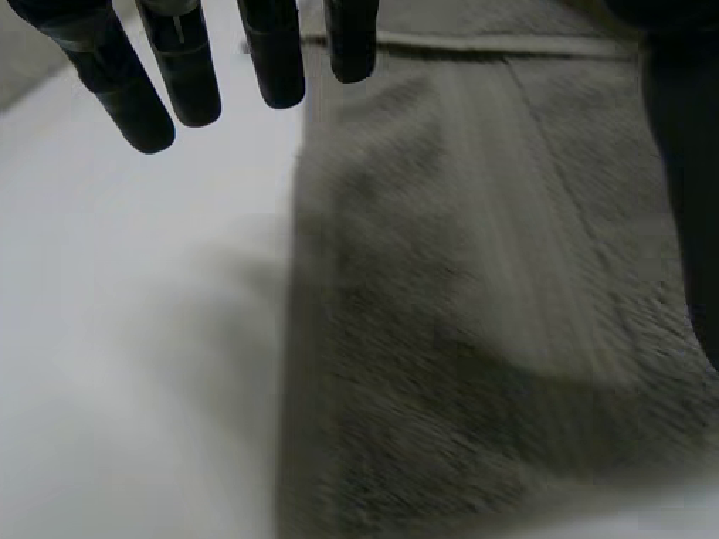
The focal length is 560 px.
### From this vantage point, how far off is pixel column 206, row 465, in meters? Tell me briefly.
Pixel column 206, row 465 sits 0.165 m from the camera.

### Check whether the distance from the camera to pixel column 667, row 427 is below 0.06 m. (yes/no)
no

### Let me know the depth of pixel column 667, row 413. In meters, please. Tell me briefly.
Measured from the camera, pixel column 667, row 413 is 0.126 m away.

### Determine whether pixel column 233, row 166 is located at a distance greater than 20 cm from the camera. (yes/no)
yes

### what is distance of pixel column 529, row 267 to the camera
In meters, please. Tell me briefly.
Pixel column 529, row 267 is at a depth of 0.164 m.

